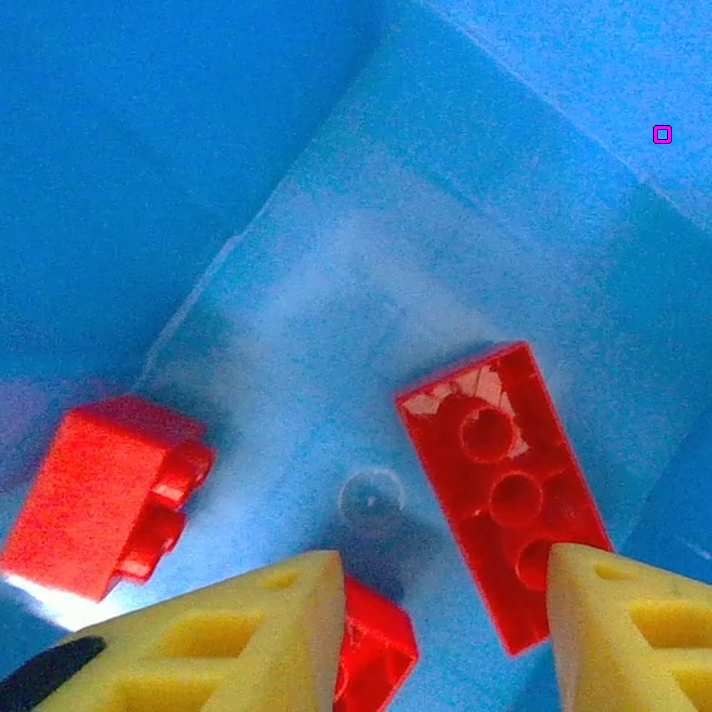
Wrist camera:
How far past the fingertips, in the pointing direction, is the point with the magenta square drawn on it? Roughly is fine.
71 millimetres

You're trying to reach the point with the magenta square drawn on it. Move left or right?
right

